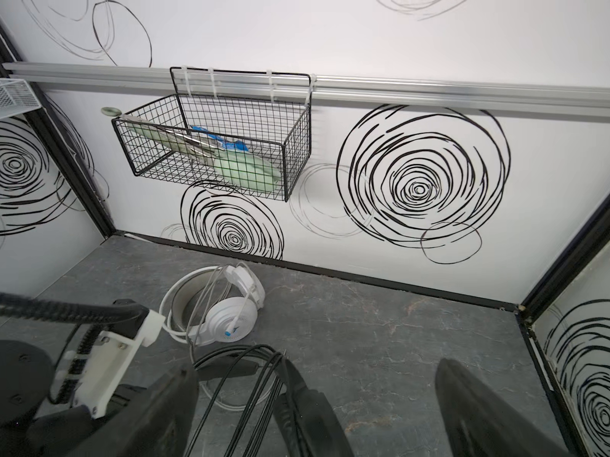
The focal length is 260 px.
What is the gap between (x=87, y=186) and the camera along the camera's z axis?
76.3 cm

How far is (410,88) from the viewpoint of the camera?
38.9 centimetres

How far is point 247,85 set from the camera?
1.463ft

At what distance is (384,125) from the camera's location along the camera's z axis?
458 millimetres

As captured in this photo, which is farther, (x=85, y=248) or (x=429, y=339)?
(x=85, y=248)

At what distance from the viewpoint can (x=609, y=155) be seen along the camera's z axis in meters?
0.381

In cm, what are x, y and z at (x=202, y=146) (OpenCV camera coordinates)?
(-15.4, -11.7, 39.2)

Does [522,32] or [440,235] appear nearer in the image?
[522,32]

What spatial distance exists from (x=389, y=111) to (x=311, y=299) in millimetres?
411

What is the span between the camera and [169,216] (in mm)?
776

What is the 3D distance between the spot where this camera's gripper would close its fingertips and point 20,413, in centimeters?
19.2

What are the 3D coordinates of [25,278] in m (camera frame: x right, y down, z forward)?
(-0.700, 0.117, 0.673)

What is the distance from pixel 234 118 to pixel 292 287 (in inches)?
14.87

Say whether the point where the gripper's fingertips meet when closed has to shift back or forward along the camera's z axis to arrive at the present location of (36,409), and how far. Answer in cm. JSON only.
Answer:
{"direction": "forward", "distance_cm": 7.6}

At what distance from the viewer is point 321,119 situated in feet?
1.589

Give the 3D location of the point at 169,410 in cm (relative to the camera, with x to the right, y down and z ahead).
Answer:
(-4.1, 5.2, 7.9)

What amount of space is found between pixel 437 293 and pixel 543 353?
0.236m

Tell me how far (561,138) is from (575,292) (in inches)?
11.73

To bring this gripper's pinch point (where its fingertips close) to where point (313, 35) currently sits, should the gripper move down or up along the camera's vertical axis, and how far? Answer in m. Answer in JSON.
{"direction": "up", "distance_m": 0.337}

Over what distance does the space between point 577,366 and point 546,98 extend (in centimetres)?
46.1

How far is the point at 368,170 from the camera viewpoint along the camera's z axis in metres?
0.519

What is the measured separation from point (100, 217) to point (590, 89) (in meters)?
1.139

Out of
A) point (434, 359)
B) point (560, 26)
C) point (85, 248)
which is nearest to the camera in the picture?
point (560, 26)

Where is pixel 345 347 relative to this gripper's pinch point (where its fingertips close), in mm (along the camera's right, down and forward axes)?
(80, 178, 424)

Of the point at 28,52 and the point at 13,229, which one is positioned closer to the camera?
the point at 28,52

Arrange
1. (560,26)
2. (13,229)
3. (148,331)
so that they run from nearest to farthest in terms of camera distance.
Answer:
(148,331) → (560,26) → (13,229)

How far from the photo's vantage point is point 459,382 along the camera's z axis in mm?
78
